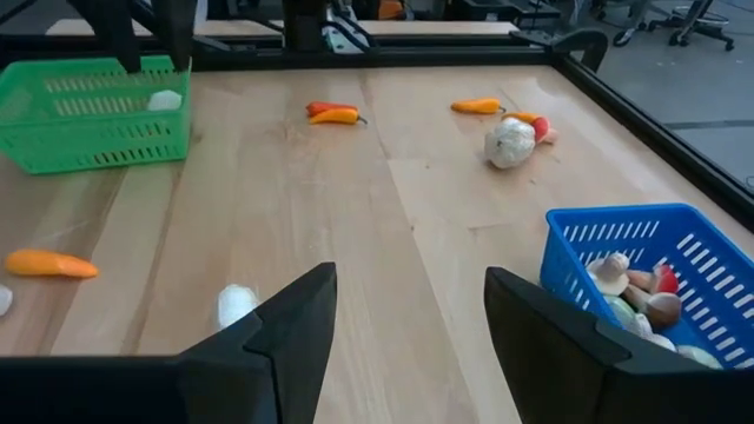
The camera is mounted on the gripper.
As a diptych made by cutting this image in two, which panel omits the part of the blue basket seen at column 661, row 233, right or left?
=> Left
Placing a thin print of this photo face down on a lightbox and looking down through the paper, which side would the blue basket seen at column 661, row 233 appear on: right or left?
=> Left
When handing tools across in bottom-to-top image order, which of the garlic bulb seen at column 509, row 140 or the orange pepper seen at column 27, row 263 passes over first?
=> The orange pepper
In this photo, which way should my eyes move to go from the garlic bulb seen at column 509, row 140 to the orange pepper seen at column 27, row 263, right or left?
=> Left
